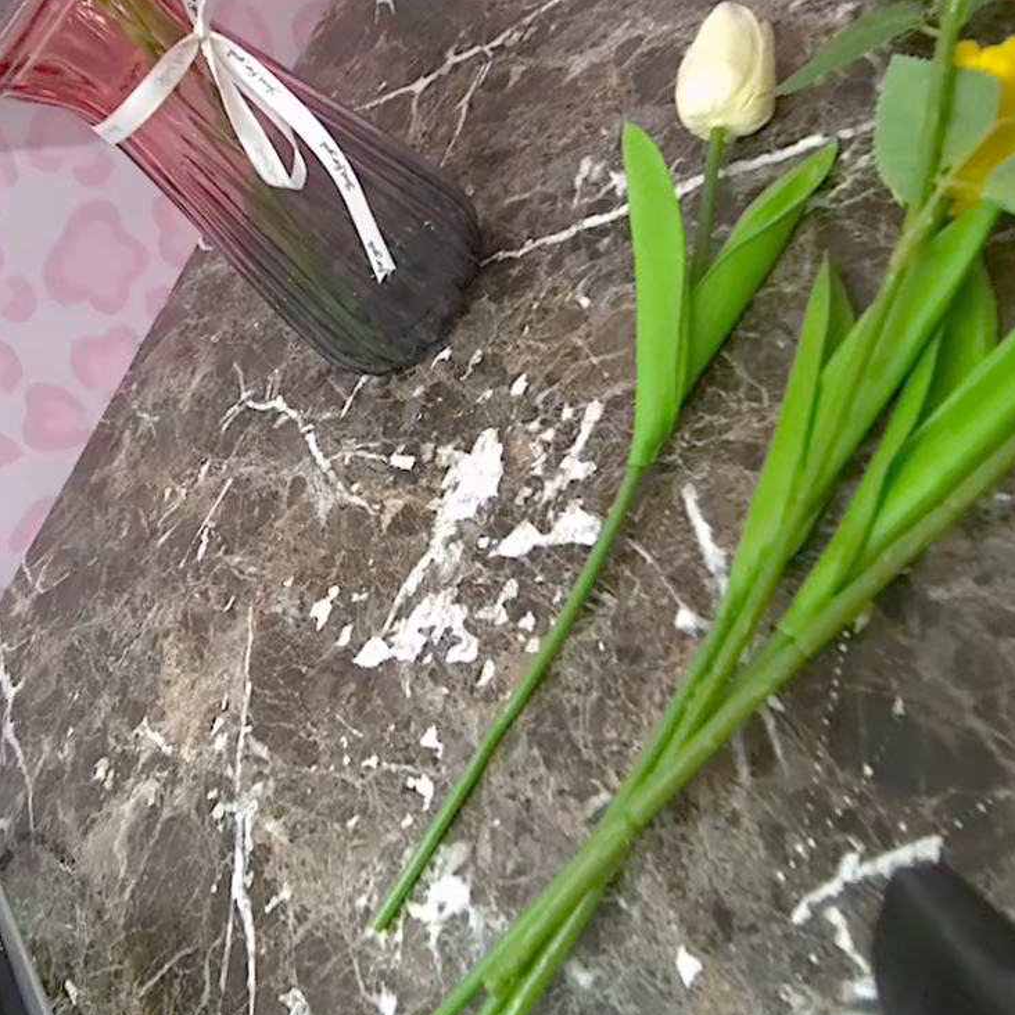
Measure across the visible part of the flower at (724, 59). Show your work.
Real span ≈ 4.7 cm
Edges: (724, 3), (724, 133)
Span in pixels = 133 − 3 = 130 px
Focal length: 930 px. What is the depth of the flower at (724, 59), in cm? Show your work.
Distance = focal length × real span / span in pixels = 930 × 4.7 / 130 = 33.6 cm
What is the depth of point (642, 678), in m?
0.28
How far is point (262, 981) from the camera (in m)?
0.34
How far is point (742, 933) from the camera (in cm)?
22.6
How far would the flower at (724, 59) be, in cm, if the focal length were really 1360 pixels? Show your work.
Distance = focal length × real span / span in pixels = 1360 × 4.7 / 130 = 49.2 cm
